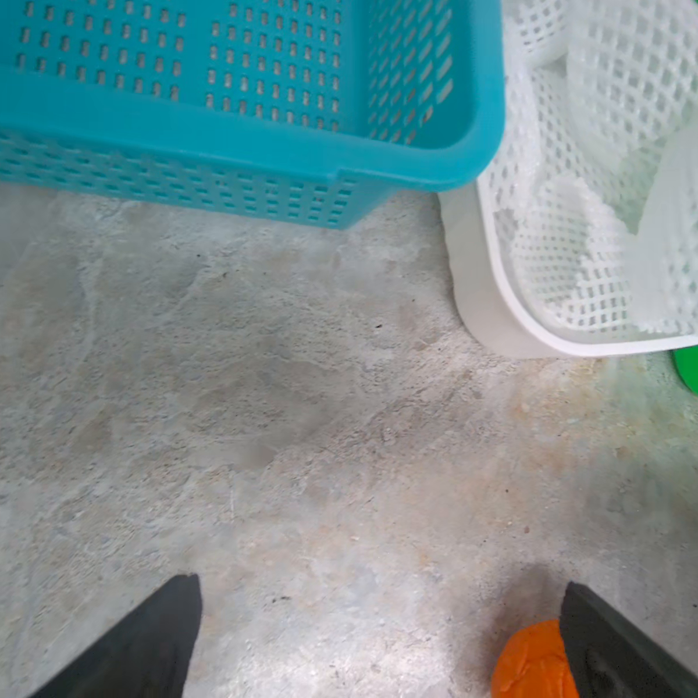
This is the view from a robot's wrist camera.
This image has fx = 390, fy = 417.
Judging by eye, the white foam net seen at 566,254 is 0.197 m from the camera.
